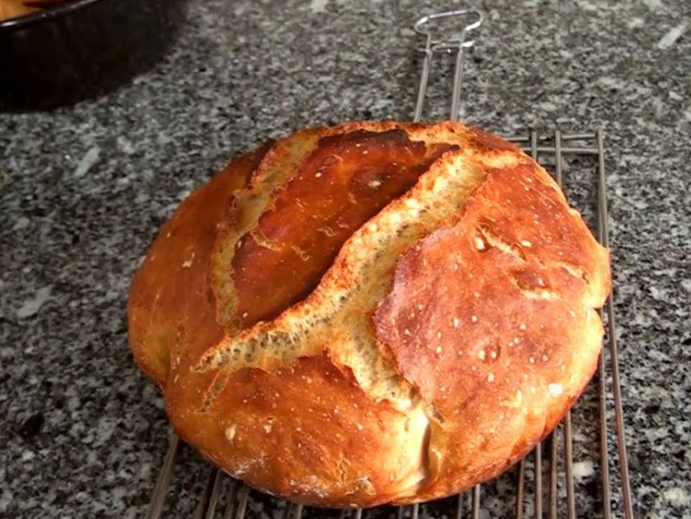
the crusty bread loaf at column 371, row 313 real width ... 22 cm.
the crusty bread loaf at column 371, row 313 observed depth ... 58 cm.
